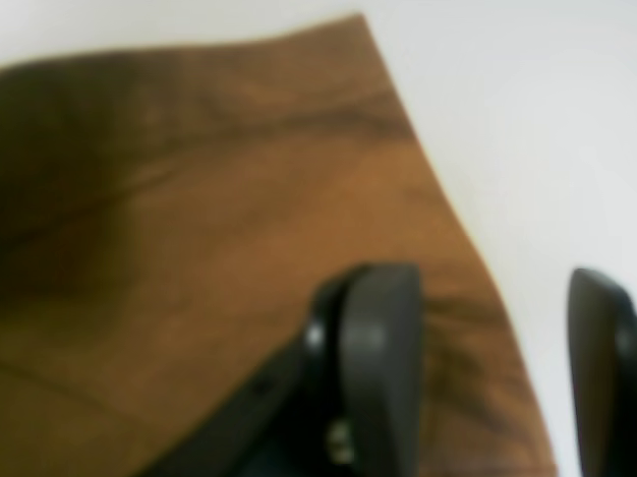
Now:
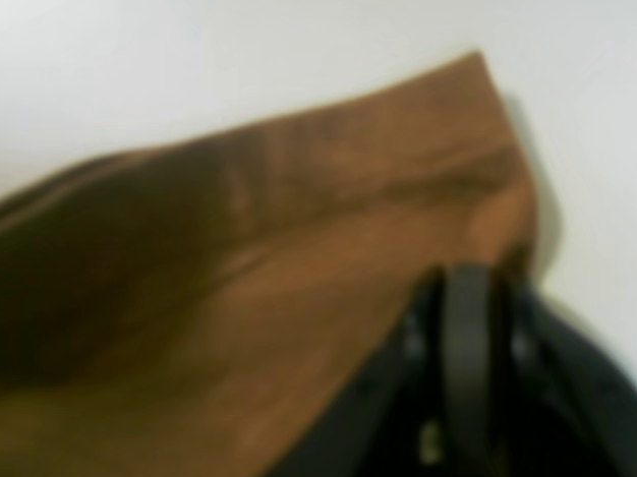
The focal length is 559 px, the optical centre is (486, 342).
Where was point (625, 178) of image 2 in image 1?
[550, 243]
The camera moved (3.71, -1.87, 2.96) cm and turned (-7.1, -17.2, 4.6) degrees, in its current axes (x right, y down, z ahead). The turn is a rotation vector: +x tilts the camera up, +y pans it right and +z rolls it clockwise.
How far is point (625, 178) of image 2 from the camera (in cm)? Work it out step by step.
Same point in image 1: (550, 243)
Lens distortion: small
With the camera's turn undone = (550, 243) rotated by (7.1, 17.2, -4.6) degrees = (725, 145)
Parallax in x = 725 - 625 = 100 px
Pixels from centre = 725 - 486 = 239 px
Depth = (focal length × move right - pixels from centre × move ahead) / parallax = (559 × 3.71 - 239 × 2.96) / 100 = (2073.89 - 707.44) / 100 = 1366.45 / 100 = 13.7 cm
